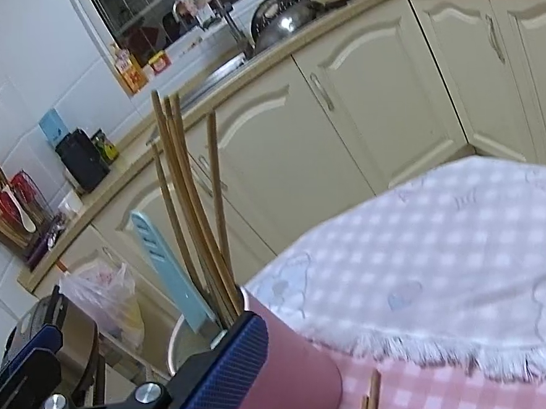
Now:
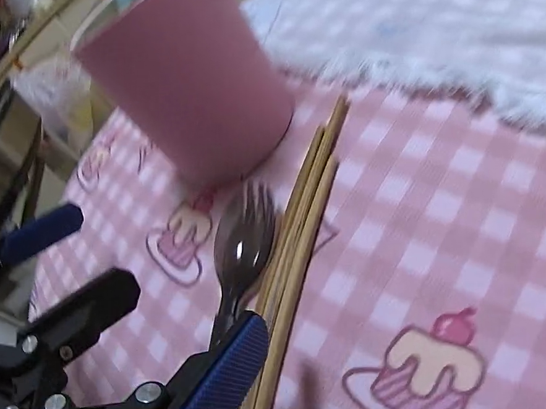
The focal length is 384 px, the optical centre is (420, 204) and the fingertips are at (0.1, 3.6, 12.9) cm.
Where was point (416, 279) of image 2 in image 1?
out of view
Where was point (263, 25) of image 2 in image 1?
[297, 295]
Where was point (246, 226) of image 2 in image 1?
out of view
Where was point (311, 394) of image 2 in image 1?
out of view
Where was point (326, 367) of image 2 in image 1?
out of view
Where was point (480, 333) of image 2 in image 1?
out of view
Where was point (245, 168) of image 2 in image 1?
out of view
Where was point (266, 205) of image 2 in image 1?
out of view
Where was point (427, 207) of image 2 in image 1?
out of view
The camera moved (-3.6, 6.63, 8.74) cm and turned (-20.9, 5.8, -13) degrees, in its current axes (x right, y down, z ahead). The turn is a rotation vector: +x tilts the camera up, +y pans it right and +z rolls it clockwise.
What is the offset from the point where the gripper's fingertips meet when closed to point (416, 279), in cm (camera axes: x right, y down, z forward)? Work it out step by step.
Same point in image 1: out of view, so can't triangulate
Depth by eye ≈ 14.5 cm
Right of the camera = (x - centre x) · depth / focal length = (416 - 420) · 14.5 / 384 = -0.2 cm
Down from the camera = (y - centre y) · depth / focal length = (279 - 204) · 14.5 / 384 = 2.8 cm
From the fingertips = (right, down, depth) - fingertips = (-0.2, 2.8, 14.5) - (0.1, 3.6, 12.9) = (-0.3, -0.8, 1.6) cm
Is that point where the fingertips would close? no
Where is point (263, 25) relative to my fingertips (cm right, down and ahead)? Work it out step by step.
Same point in image 1: (297, 295)
Lens distortion: too large to triangulate
Depth by eye ≈ 25.8 cm
Right of the camera ≈ -12.3 cm
Down from the camera ≈ -14.0 cm
From the fingertips = (right, down, depth) - fingertips = (-12.3, -14.0, 25.8) - (0.1, 3.6, 12.9) = (-12.4, -17.6, 12.9) cm
Is that point where the fingertips would close? no
